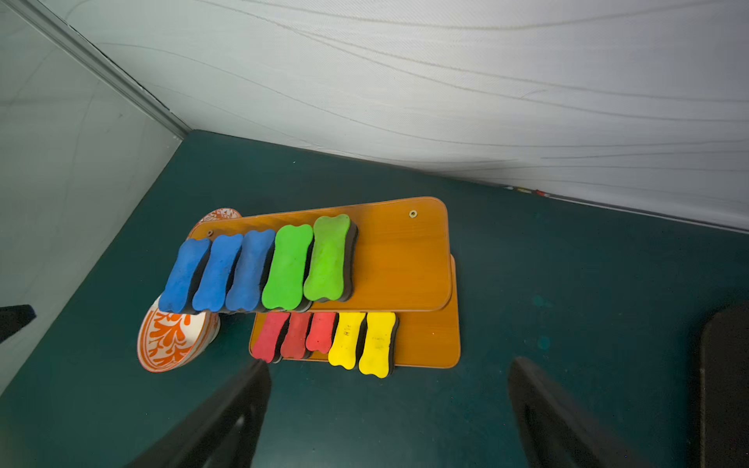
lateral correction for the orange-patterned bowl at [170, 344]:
left
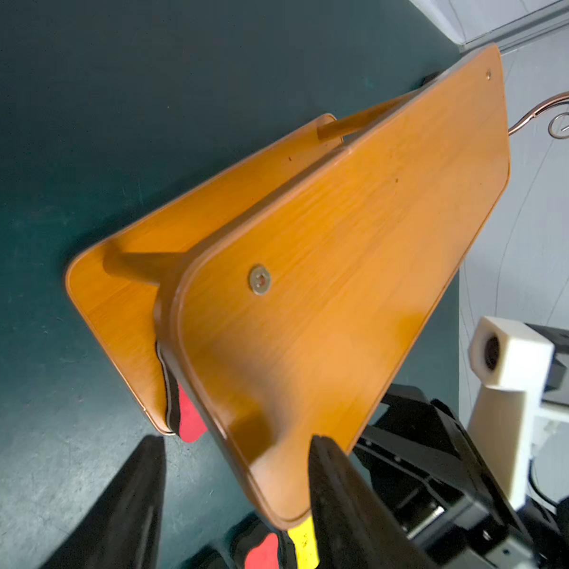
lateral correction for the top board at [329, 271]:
right
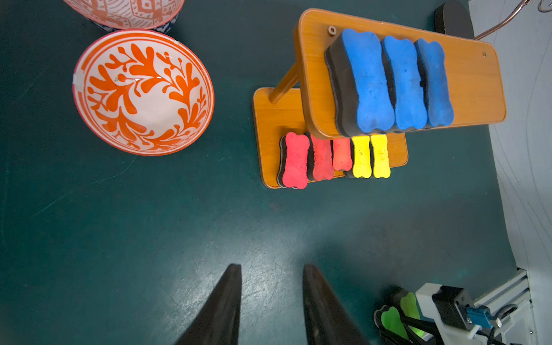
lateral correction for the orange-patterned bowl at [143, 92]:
left
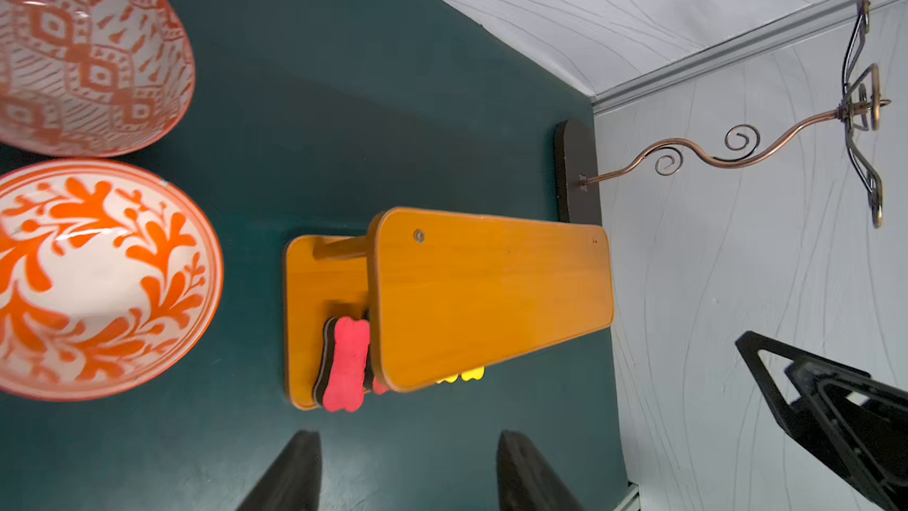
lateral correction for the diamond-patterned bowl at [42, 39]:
left
